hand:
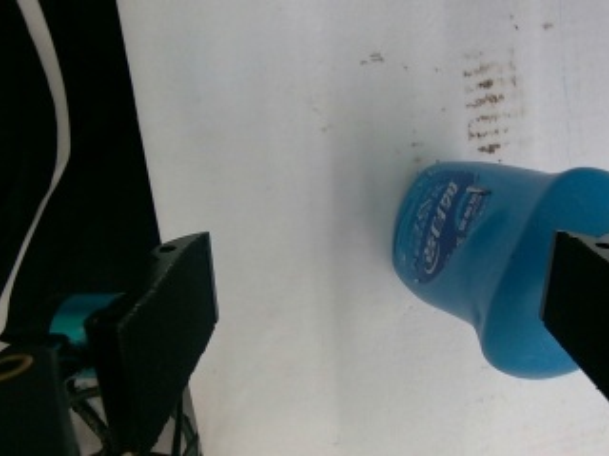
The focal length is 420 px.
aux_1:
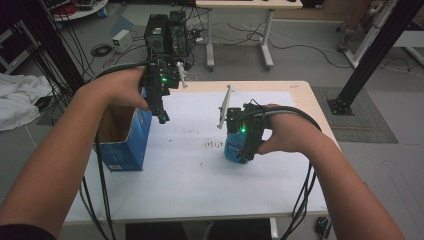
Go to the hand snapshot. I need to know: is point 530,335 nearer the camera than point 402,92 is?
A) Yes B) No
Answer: A
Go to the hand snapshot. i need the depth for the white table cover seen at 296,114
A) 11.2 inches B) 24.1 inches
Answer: A
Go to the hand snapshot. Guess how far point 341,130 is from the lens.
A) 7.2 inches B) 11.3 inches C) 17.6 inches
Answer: B
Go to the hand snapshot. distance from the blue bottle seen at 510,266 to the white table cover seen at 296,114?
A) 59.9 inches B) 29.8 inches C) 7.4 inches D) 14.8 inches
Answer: C
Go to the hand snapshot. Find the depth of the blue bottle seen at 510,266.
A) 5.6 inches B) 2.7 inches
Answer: A
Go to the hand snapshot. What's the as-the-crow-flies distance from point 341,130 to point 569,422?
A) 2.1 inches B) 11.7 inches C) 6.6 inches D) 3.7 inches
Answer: B
